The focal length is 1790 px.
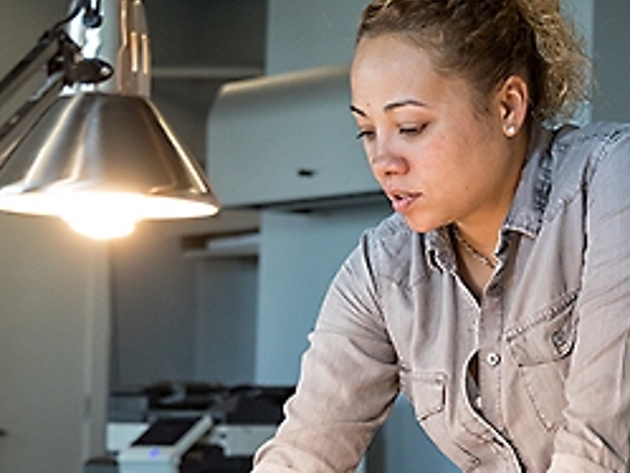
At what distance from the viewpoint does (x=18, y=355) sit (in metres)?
7.77

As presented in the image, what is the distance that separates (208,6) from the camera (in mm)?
8433

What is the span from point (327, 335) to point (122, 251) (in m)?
6.39

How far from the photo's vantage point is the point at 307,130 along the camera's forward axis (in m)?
5.90

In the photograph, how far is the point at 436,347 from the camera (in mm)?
1847

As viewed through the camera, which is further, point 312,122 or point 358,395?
point 312,122

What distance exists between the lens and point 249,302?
855 centimetres

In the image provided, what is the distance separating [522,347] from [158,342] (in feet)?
22.0

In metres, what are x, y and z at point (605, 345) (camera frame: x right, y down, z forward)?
(0.27, 0.10, 1.66)

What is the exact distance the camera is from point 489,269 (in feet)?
6.05

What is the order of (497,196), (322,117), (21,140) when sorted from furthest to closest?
(322,117) → (497,196) → (21,140)

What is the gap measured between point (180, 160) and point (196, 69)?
266 inches

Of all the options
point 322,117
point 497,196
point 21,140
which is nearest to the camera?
point 21,140

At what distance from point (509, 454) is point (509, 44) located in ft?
1.37

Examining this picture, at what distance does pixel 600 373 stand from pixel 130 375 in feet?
22.1

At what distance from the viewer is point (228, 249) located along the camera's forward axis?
819 cm

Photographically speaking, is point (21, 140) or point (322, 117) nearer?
point (21, 140)

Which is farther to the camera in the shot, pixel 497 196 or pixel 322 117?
pixel 322 117

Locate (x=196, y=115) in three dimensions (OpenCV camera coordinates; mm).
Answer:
(-539, -553, 8336)

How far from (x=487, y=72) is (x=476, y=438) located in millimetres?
371

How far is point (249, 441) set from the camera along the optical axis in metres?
5.14

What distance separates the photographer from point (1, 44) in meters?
7.80

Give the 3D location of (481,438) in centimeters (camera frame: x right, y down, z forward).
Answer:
(17, 21, 181)
